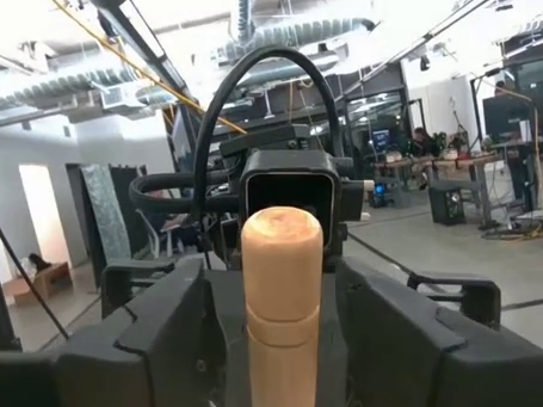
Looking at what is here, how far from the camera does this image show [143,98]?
5.50 metres

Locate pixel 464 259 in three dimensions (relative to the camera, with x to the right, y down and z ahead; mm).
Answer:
(1898, 556, 3977)

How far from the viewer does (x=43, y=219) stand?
17.873 ft

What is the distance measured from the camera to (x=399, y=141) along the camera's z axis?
620.9 cm

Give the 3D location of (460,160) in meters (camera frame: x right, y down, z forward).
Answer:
(2.404, -0.550, 5.180)

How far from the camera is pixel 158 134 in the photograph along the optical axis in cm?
591.3

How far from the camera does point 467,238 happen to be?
462.6cm

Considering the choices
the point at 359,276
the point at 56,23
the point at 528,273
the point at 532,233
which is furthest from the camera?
the point at 532,233

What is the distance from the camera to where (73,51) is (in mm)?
4422

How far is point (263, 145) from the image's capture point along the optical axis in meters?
0.26

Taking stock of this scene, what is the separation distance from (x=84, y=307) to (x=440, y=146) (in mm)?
5364

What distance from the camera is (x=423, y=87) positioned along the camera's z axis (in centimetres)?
603.0

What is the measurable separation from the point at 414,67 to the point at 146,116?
4162 mm

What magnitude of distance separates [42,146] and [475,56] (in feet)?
21.13

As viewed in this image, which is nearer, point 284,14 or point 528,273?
point 528,273

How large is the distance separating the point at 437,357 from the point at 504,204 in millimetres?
5617

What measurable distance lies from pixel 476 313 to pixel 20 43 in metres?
5.14

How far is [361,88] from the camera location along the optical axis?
629.1cm

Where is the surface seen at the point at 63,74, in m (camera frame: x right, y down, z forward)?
(-2.472, -1.536, 4.382)

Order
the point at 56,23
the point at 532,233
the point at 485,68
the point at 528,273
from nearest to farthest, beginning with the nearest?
the point at 528,273 → the point at 56,23 → the point at 532,233 → the point at 485,68

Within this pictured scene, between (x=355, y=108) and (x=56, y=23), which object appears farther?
(x=355, y=108)

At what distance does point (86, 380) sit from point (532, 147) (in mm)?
5308

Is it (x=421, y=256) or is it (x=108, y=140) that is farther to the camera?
(x=108, y=140)
